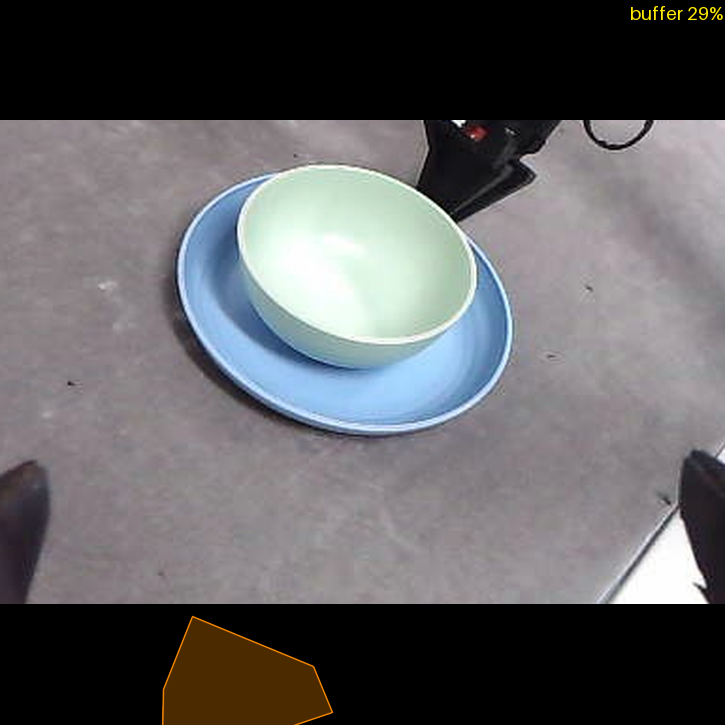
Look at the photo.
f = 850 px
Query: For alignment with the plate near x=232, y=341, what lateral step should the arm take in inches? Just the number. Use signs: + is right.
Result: -3.0
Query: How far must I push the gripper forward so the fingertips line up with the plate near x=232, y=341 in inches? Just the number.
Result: 12.7
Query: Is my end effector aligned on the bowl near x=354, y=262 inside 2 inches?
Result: No.
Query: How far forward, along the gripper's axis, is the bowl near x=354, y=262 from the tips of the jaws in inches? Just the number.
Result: 15.9
